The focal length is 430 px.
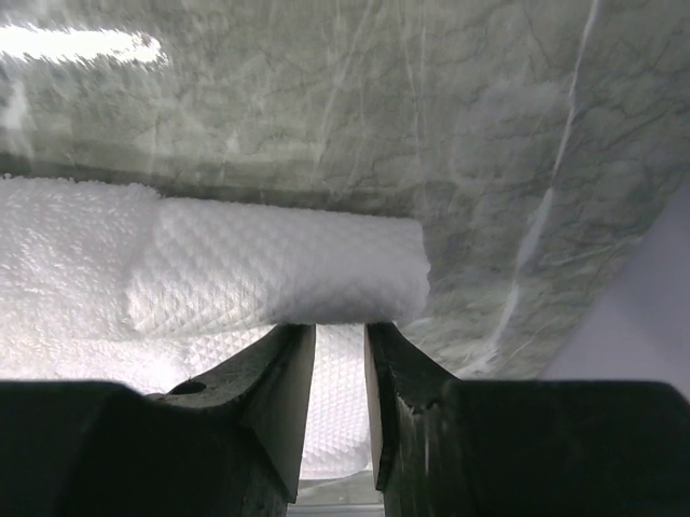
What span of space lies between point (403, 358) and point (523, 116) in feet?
0.218

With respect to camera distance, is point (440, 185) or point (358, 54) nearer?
point (358, 54)

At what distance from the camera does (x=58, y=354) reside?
16.1 cm

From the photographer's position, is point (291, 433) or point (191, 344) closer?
point (291, 433)

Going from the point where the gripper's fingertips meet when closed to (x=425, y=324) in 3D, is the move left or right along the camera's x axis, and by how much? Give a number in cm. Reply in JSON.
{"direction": "right", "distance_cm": 3.3}

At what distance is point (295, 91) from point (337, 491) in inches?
11.85

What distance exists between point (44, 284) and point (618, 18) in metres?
0.156

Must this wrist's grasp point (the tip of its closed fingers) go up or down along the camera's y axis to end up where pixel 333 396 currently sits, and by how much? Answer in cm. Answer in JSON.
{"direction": "down", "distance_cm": 4.6}

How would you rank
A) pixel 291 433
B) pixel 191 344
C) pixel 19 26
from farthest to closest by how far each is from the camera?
pixel 191 344 → pixel 291 433 → pixel 19 26

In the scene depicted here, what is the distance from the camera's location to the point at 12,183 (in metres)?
0.112

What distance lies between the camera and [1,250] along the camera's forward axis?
11.4cm

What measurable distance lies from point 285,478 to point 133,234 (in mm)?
75

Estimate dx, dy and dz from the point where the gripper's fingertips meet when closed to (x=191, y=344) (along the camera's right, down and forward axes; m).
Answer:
(-0.057, 0.015, 0.012)

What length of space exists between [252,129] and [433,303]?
0.090 metres

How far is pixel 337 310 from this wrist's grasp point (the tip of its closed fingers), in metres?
0.028

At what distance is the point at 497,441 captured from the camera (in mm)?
31

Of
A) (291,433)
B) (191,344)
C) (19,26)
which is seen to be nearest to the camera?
(19,26)

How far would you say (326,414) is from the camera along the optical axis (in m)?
0.200

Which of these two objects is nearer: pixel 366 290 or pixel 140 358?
pixel 366 290

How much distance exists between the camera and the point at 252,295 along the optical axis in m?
0.117

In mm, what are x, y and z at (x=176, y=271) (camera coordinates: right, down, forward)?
(-48, 4, 114)

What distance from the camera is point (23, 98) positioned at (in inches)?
3.75

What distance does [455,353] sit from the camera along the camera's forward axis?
183 mm

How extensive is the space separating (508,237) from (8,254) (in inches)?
5.71

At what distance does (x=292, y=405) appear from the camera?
0.353 feet

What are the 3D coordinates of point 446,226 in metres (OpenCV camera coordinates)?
(0.029, -0.009, 0.130)

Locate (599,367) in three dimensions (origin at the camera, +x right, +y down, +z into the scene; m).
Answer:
(0.109, 0.049, 0.186)
